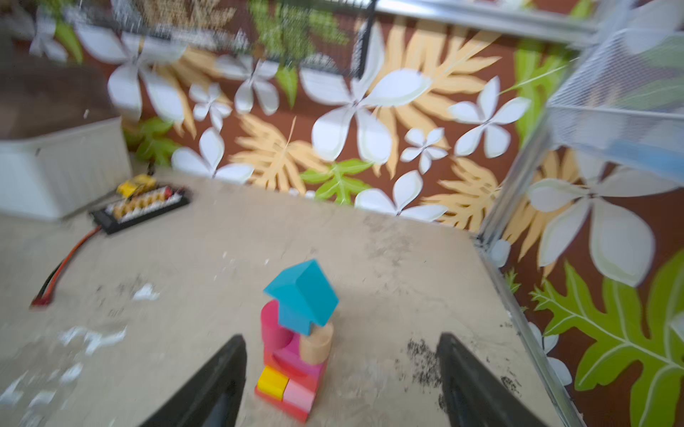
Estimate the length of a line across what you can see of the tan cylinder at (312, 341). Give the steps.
True span ≈ 2.7 cm
Edges: (300, 339), (331, 344)
Span in pixels = √((331 − 300)² + (344 − 339)²) = 31 px
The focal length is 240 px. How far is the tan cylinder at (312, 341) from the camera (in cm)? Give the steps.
Depth = focal length × true span / span in pixels = 240 × 2.7 / 31 = 20.9 cm
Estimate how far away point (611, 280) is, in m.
0.32
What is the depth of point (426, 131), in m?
0.52
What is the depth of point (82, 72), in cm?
40.5
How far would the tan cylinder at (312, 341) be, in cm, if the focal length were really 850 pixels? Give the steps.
Depth = focal length × true span / span in pixels = 850 × 2.7 / 31 = 74.0 cm
